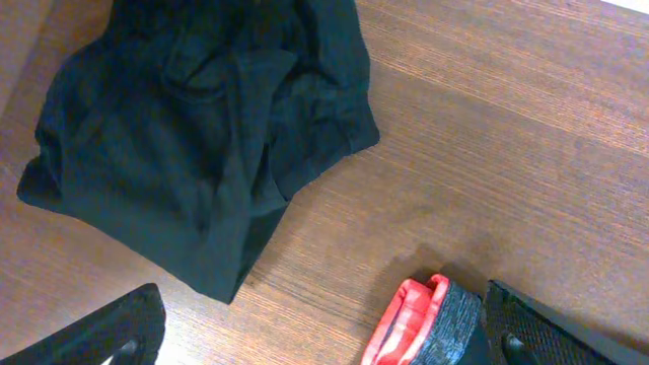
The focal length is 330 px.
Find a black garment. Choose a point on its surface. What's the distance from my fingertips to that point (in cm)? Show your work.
Where the fingertips would meet: pixel (322, 299), depth ≈ 9.5 cm
Black garment: pixel (184, 133), depth ≈ 30.0 cm
Forward = object depth - fingertip depth = 30.0 - 9.5 = 20.5 cm
Right of the fingertips ≈ -12.9 cm
Down from the fingertips ≈ -7.9 cm
Distance = √(forward² + right² + down²) = √(20.5² + (-12.9)² + (-7.9)²) = 25.5 cm
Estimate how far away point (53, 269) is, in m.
0.37
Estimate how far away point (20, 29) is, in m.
0.40
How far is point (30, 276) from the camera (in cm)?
37.1
